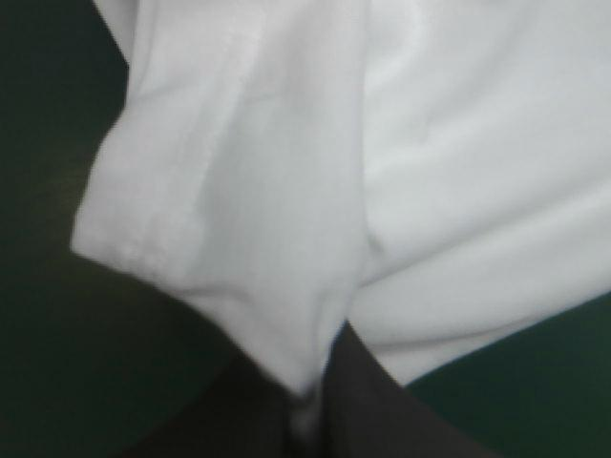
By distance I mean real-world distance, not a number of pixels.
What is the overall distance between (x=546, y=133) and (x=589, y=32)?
1.31 inches

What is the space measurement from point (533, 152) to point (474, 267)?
0.04 metres

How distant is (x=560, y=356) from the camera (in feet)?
0.59

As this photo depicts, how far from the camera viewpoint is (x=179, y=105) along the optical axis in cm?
13.9

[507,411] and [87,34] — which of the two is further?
[507,411]

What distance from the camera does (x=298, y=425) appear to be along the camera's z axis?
9.4cm

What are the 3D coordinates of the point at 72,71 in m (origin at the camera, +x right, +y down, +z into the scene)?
(-0.069, -0.041, 0.144)

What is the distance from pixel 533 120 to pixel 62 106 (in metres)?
0.15

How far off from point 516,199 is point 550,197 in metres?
0.01

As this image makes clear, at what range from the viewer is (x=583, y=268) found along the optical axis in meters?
0.15

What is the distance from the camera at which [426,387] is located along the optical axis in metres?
0.18

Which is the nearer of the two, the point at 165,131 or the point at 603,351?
the point at 165,131

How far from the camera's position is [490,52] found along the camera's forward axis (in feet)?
0.47

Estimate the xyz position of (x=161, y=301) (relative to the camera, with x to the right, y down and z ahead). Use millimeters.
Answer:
(-49, 34, 167)

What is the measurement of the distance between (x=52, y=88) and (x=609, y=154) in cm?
17.3

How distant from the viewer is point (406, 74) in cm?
14.3

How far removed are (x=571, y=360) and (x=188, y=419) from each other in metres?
0.17

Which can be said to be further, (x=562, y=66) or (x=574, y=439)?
(x=574, y=439)

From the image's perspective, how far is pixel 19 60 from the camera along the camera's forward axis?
142mm

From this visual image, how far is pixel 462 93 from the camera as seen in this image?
0.14 metres

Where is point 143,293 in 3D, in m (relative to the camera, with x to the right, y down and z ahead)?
(-0.055, 0.031, 0.166)
